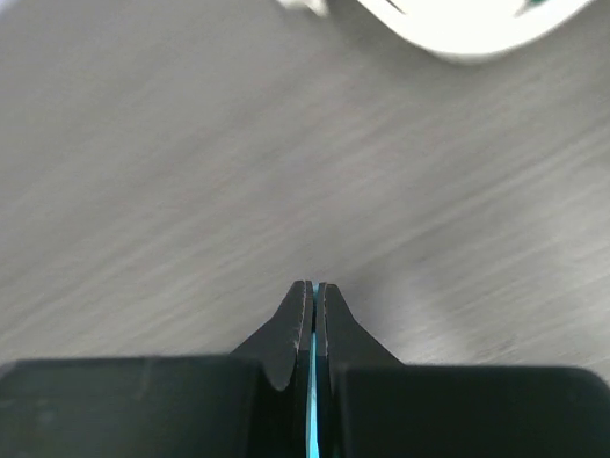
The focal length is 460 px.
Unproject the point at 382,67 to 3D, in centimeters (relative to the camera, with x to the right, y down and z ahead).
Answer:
(6.0, -12.5, 35.0)

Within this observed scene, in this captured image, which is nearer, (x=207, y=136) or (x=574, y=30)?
(x=574, y=30)

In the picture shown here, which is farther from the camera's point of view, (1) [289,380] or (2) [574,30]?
(2) [574,30]

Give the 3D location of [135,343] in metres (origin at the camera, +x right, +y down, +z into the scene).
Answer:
(-0.155, 0.105, 0.417)

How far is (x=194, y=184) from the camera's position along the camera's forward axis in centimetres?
40.2

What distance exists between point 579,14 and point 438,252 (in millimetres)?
191

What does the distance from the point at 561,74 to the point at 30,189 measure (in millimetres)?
487

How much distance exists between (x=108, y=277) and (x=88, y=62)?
210 mm

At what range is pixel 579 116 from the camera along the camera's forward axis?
0.303 m

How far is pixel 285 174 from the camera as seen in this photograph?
374mm

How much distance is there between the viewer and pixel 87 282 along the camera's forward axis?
0.438 meters

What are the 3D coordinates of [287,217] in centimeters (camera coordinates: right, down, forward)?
(-1.4, -0.9, 37.2)

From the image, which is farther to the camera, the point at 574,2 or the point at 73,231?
the point at 73,231

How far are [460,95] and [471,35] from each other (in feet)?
0.289

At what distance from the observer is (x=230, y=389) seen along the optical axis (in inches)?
1.39

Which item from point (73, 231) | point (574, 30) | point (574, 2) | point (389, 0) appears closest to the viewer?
point (574, 2)

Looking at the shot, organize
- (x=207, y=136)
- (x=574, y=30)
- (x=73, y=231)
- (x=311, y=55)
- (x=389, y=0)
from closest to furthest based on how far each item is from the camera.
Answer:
1. (x=389, y=0)
2. (x=574, y=30)
3. (x=311, y=55)
4. (x=207, y=136)
5. (x=73, y=231)

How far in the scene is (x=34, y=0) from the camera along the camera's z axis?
0.477 meters

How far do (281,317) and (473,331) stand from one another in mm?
254

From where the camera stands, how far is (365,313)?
0.347m

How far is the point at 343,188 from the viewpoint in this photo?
0.357 m

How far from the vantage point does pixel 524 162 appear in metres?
0.314

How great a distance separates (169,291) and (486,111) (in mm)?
299
